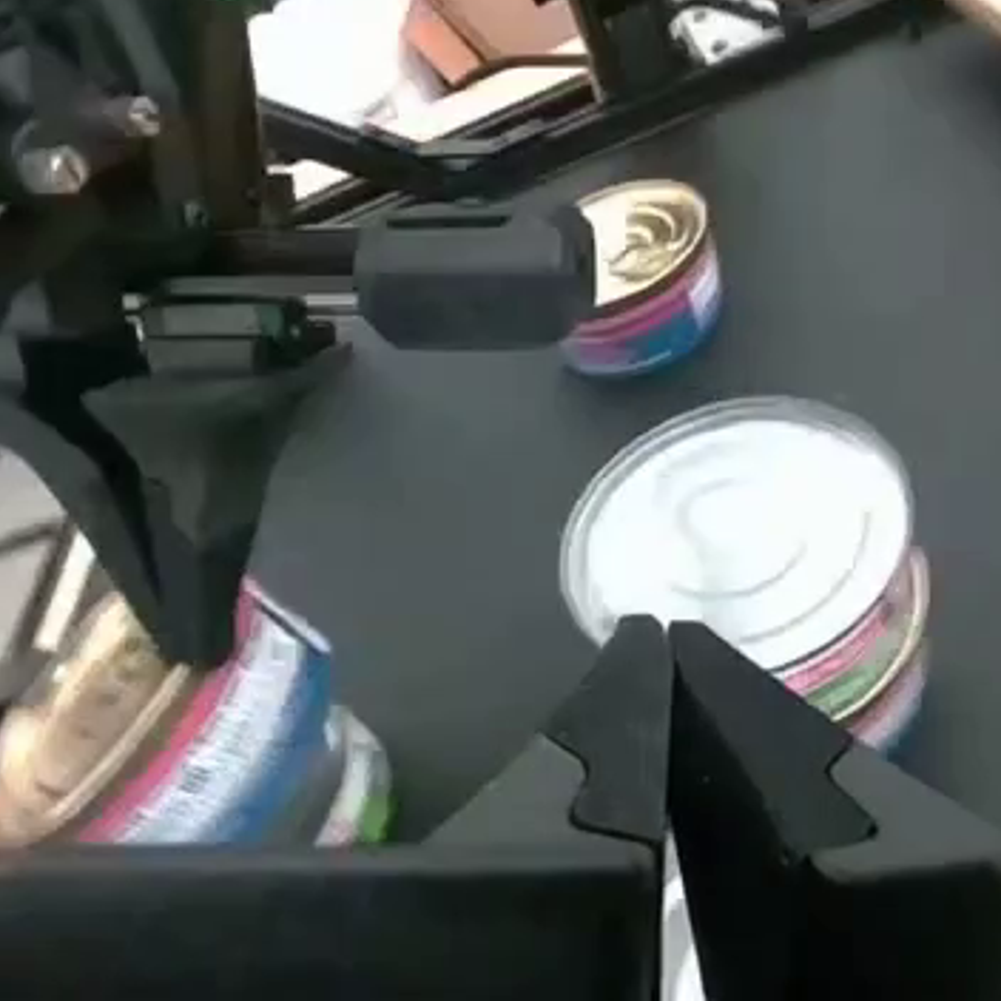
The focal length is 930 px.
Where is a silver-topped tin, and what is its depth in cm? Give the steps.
Position in the image: (740, 521)
Opposite edges: (577, 500), (909, 554)
Size in pixels = sqrt((909 - 577)^2 + (554 - 500)^2) = 336 px
True size: about 8.6 cm
Distance from the camera = focal length * true size / size in pixels = 930 * 8.6 / 336 = 23.8 cm
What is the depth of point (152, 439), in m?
0.18
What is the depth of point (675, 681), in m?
0.09
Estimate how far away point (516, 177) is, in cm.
55.0
